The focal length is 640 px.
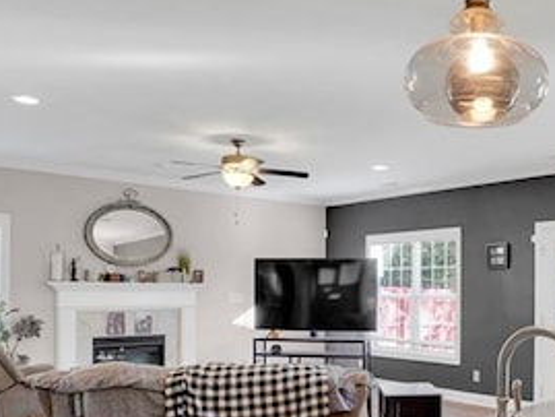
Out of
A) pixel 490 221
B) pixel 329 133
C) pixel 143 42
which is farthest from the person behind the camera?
pixel 490 221

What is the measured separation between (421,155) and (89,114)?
2820 mm

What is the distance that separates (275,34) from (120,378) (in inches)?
84.7

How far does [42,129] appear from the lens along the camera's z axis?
18.7 ft

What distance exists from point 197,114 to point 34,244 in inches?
117

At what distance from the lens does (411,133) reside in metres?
5.21

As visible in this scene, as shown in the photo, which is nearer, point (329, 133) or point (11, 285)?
point (329, 133)

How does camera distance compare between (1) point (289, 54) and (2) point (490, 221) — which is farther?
(2) point (490, 221)

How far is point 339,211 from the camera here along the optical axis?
913cm

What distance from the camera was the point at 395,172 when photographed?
6.92 metres

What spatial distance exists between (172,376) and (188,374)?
11cm

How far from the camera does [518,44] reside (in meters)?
1.59

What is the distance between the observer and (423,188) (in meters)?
7.70

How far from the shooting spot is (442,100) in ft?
5.69

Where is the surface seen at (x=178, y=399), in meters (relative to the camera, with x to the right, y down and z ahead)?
(-0.56, 1.13, 3.89)

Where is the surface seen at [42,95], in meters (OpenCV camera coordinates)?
(-1.47, -0.71, 4.76)

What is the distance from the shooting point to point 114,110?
5.01 meters

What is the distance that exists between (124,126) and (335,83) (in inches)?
81.6

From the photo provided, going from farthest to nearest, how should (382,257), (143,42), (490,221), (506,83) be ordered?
(382,257) → (490,221) → (143,42) → (506,83)

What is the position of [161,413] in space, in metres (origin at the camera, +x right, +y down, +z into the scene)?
(-0.67, 1.24, 3.97)

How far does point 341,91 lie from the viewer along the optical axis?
4.23m

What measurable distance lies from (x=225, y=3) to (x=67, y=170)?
463 centimetres
